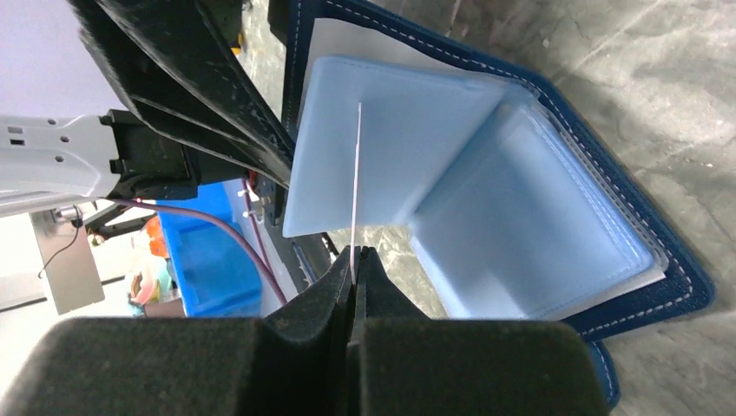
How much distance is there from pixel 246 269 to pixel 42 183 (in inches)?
12.13

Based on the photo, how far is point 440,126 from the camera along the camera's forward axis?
0.423 ft

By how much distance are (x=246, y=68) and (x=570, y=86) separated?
37.7cm

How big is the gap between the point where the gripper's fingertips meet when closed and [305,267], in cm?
23.3

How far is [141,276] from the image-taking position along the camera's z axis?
2.624 metres

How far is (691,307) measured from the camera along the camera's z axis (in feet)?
0.321

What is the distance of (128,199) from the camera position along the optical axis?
378 millimetres

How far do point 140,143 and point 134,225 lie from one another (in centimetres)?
103.2

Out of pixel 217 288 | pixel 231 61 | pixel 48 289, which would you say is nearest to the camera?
pixel 231 61

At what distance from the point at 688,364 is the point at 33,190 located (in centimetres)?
45.2

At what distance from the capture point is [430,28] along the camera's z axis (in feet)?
0.522

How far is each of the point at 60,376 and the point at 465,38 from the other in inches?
5.97

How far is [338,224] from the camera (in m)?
0.156

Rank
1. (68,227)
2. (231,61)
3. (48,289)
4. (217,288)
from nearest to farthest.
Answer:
(231,61), (217,288), (48,289), (68,227)

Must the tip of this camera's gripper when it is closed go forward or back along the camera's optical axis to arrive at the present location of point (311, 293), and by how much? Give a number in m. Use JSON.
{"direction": "back", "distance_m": 0.054}

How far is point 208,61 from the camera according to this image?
0.106m

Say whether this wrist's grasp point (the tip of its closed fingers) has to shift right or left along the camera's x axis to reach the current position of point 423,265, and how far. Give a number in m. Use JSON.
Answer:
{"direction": "right", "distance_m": 0.030}

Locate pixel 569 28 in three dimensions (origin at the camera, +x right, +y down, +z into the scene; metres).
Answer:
(0.058, -0.053, 0.111)

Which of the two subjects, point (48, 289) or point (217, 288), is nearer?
point (217, 288)

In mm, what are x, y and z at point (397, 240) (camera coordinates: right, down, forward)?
(13, 20, 221)

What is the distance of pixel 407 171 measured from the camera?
0.148m

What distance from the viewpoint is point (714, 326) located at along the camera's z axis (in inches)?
3.78

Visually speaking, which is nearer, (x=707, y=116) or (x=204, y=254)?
(x=707, y=116)

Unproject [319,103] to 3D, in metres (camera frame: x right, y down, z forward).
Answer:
(-0.016, -0.030, 0.109)

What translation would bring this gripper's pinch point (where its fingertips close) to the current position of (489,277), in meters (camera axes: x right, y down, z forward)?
(0.052, 0.010, 0.001)

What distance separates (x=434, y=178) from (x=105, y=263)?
3122 mm
